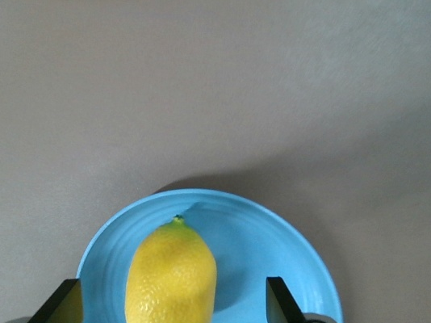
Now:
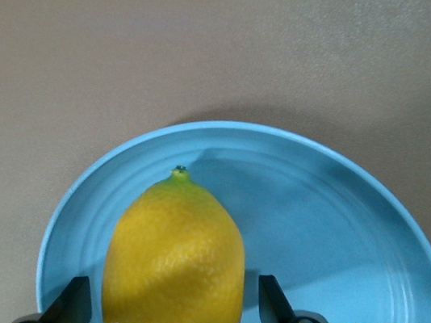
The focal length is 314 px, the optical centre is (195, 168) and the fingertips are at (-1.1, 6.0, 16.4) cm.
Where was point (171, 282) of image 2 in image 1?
[170, 289]
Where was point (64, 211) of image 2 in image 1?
[98, 238]
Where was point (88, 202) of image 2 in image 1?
[114, 232]
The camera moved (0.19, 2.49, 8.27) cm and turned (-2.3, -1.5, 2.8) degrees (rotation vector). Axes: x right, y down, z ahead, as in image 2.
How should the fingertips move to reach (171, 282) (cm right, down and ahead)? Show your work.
Match in image 1: (170, 289)
Lens distortion: small
Without the rotation = (170, 289) rotated by (2.3, 1.5, -2.8) degrees = (184, 275)
Parallax in x = 184 − 171 = 13 px
Pixels from centre = 184 − 195 = -11 px
Depth = (focal length × move right − pixels from centre × move ahead) / parallax = (314 × 0.19 − (-11) × 8.27) / 13 = (59.66 − (-90.97)) / 13 = 150.63 / 13 = 11.6 cm
Right of the camera = (x − centre x) × depth / focal length = (171 − 195) × 11.6 / 314 = -0.9 cm
Down from the camera = (y − centre y) × depth / focal length = (282 − 168) × 11.6 / 314 = 4.2 cm
Offset = (right, down, depth) − fingertips = (-0.9, 4.2, 11.6) − (-1.1, 6.0, 16.4) = (0.2, -1.8, -4.8) cm
Would closing now pinch that exact spot? no
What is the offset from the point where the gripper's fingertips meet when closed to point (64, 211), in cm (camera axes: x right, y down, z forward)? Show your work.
Match in image 1: (98, 238)
Lens distortion: small
Without the rotation = (98, 238) rotated by (2.3, 1.5, -2.8) degrees = (111, 229)
Parallax in x = 111 − 64 = 47 px
Pixels from centre = 111 − 195 = -84 px
Depth = (focal length × move right − pixels from centre × move ahead) / parallax = (314 × 0.19 − (-84) × 8.27) / 47 = (59.66 − (-694.68)) / 47 = 754.34 / 47 = 16.0 cm
Right of the camera = (x − centre x) × depth / focal length = (64 − 195) × 16.0 / 314 = -6.7 cm
Down from the camera = (y − centre y) × depth / focal length = (211 − 168) × 16.0 / 314 = 2.2 cm
Offset = (right, down, depth) − fingertips = (-6.7, 2.2, 16.0) − (-1.1, 6.0, 16.4) = (-5.6, -3.8, -0.4) cm
Would closing now pinch that exact spot? no
